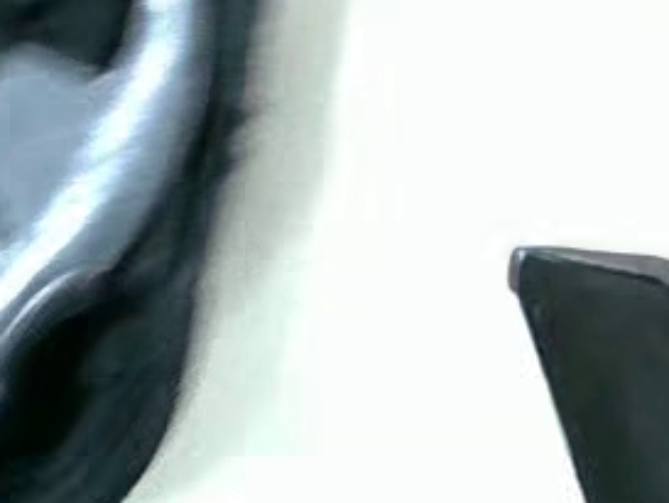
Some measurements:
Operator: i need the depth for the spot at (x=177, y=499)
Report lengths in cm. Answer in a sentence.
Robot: The range from the camera to the spot at (x=177, y=499) is 15.9 cm.
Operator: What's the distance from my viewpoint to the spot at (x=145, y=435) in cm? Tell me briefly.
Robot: The spot at (x=145, y=435) is at a depth of 14.6 cm.
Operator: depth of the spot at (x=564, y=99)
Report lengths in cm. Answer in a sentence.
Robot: Relative to the camera, the spot at (x=564, y=99) sits at a depth of 19.2 cm.
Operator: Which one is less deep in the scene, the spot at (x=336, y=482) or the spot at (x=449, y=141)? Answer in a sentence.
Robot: Of the spot at (x=449, y=141) and the spot at (x=336, y=482), the one nearer the lens is the spot at (x=336, y=482).
